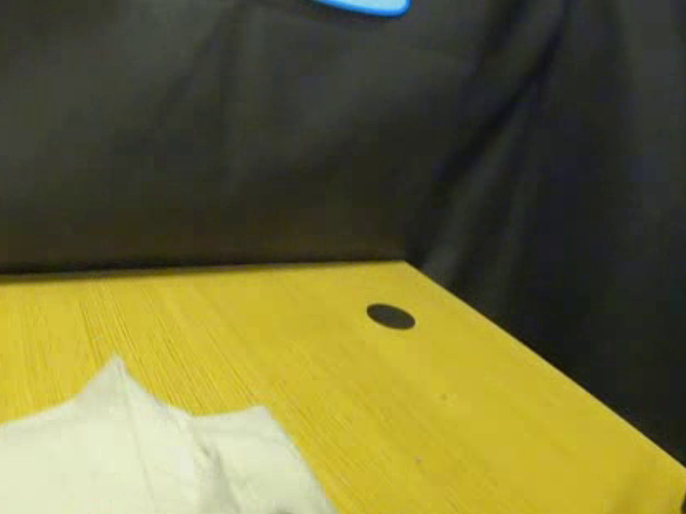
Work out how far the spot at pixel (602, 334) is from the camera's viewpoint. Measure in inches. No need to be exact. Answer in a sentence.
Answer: Looking through the camera, the spot at pixel (602, 334) is about 29 inches away.
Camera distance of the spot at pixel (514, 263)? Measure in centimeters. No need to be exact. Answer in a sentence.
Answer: The depth of the spot at pixel (514, 263) is 78 centimeters.
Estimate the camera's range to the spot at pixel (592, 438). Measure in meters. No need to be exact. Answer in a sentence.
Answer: From where the picture was taken, the spot at pixel (592, 438) is about 0.44 meters away.
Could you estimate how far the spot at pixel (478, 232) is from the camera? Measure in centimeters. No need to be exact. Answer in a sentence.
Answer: From where the picture was taken, the spot at pixel (478, 232) is about 76 centimeters away.
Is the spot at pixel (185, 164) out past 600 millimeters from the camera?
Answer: no
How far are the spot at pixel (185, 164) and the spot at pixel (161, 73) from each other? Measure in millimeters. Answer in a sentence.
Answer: Going straight from the spot at pixel (185, 164) to the spot at pixel (161, 73) covers 107 millimeters.
